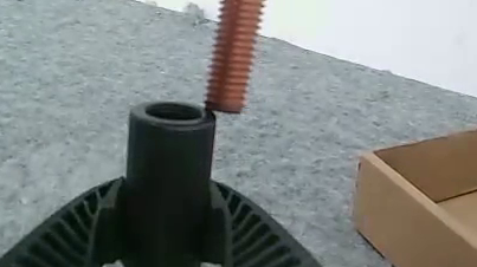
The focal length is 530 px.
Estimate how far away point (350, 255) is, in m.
0.23
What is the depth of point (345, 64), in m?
0.43
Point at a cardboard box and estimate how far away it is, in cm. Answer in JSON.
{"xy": [431, 208], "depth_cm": 19.4}
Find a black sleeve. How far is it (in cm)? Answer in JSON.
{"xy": [166, 177], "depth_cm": 11.1}
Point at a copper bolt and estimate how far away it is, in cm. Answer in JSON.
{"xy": [239, 36], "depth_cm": 11.1}
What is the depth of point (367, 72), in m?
0.42
